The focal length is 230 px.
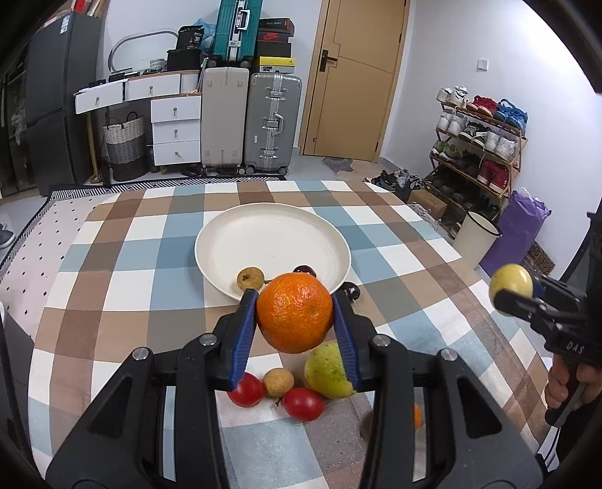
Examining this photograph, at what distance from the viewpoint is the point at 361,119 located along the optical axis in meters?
2.474

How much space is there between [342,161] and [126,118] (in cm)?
236.7

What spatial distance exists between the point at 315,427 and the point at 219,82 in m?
1.934

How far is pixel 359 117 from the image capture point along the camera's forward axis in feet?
8.040

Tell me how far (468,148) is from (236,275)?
2017mm

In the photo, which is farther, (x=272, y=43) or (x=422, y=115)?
(x=422, y=115)

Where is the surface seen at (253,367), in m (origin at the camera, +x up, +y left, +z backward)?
(-0.137, 0.042, -0.211)

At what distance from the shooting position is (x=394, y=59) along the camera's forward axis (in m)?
2.039

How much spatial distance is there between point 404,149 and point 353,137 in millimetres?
671

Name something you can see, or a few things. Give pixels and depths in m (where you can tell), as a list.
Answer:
- pale bin [476,233]: 1.084 m
- green-yellow fruit [326,371]: 0.174 m
- shoe rack [478,151]
- small brown fruit [278,382]: 0.180 m
- white plate [271,233]: 0.391 m
- dark plum [304,269]

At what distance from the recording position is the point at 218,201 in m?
0.461

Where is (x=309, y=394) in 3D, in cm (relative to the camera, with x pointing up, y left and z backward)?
(-14.0, -1.3, -17.0)

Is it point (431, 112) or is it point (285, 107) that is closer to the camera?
point (285, 107)

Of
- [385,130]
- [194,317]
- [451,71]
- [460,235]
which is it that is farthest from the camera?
[385,130]

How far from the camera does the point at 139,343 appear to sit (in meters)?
0.199

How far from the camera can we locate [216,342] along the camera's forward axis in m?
0.072

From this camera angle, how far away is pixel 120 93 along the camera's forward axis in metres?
1.246

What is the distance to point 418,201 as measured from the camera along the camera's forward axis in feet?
5.382
